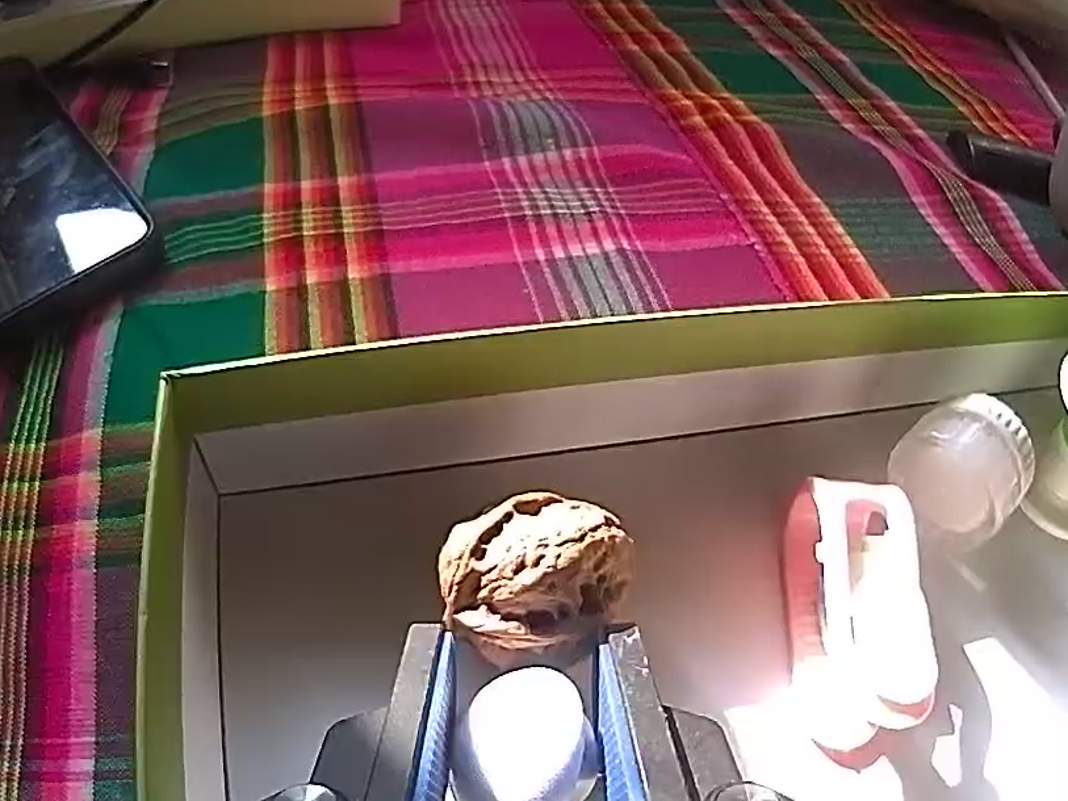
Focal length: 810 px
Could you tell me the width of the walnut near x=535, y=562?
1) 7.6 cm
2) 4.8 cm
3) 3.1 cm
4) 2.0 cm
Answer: 3
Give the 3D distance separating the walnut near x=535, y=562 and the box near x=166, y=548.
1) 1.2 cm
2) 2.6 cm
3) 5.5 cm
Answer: 3
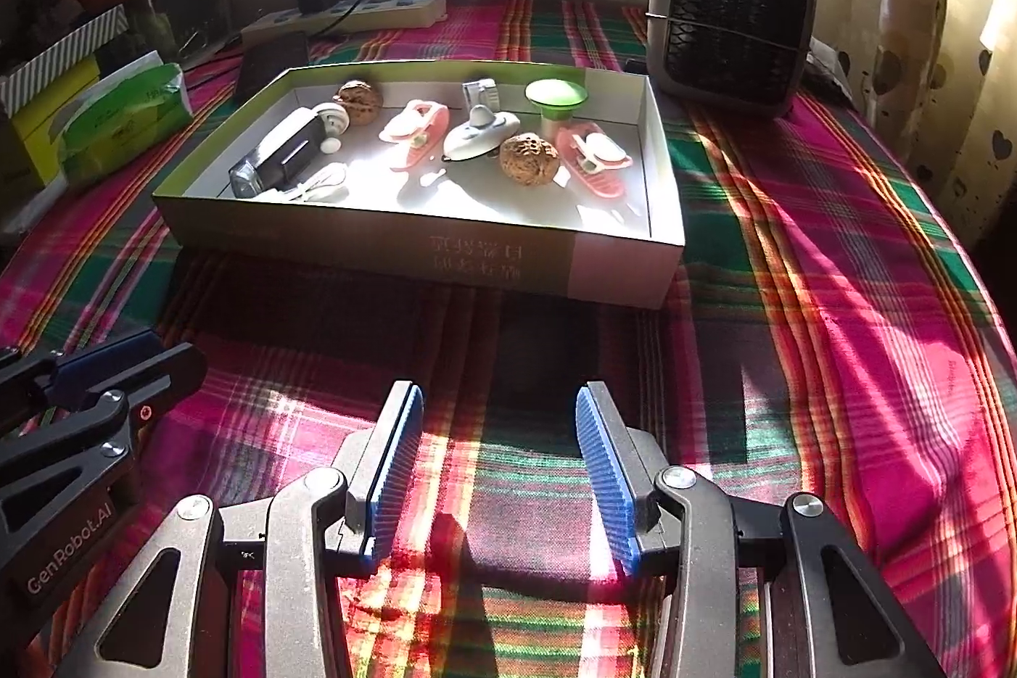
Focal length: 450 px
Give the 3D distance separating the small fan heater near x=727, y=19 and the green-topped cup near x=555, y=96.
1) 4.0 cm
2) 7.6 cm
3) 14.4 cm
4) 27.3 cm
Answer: 3
